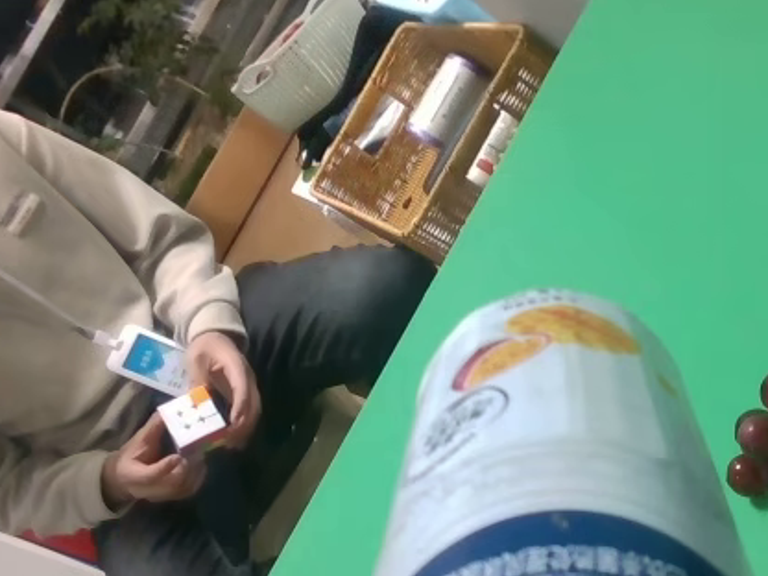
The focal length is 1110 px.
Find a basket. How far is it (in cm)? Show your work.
Location: (298, 74)
Edges: (260, 113), (359, 6)
Apparent span = √((359 - 260)² + (113 - 6)²) = 146 px
Actual span ≈ 18.8 cm
Distance from the camera = focal length · actual span / apparent span = 1110 · 18.8 / 146 = 142.9 cm
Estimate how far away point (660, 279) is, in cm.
56.7
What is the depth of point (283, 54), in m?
1.358
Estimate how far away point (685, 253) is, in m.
0.561
